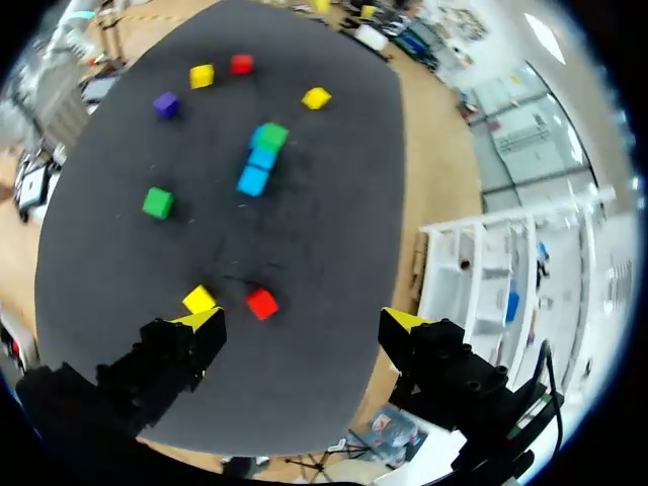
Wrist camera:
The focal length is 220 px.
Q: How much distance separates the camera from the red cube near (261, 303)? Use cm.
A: I'd estimate 26.8 cm.
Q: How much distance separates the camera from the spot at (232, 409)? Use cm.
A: I'd estimate 24.9 cm.
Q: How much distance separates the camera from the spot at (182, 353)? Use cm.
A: I'd estimate 6.3 cm.
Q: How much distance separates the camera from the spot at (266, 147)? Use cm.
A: I'd estimate 28.4 cm.
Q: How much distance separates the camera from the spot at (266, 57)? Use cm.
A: I'd estimate 34.6 cm.
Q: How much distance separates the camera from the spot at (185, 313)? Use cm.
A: I'd estimate 24.6 cm.
